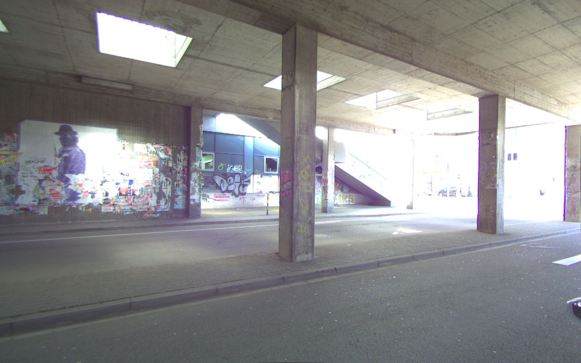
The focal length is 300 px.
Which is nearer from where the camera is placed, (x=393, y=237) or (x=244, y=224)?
(x=393, y=237)

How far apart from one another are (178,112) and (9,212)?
6.27 metres

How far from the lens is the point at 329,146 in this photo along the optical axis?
52.5ft

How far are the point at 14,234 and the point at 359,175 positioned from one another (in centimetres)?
1675

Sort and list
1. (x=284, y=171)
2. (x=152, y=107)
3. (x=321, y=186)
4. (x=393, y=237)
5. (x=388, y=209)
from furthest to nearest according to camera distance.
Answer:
(x=388, y=209), (x=321, y=186), (x=152, y=107), (x=393, y=237), (x=284, y=171)

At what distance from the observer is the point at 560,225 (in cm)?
1061

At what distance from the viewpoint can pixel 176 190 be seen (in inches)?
478

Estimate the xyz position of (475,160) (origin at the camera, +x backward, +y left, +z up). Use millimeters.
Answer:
(-9497, -5836, 710)

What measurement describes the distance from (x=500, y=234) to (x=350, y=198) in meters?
13.5

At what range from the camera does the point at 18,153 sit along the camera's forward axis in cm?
959

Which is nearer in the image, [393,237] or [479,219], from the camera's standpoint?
[393,237]

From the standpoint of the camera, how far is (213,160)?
16.4 m

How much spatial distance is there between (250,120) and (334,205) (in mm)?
7212

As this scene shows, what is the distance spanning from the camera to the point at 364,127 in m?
17.3

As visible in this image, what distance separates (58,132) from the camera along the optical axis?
33.2 feet

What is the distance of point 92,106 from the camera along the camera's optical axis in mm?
10622

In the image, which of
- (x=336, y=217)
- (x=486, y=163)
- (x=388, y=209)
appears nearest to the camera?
(x=486, y=163)

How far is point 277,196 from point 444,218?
10.8 m

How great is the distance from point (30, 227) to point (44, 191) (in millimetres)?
1534

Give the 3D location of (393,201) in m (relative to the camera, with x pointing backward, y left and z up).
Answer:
(-21.29, -7.21, -1.24)

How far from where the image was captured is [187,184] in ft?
40.2

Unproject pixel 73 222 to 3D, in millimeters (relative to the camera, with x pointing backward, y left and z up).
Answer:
(-9990, 7359, -1239)

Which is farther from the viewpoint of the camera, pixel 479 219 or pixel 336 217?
pixel 336 217
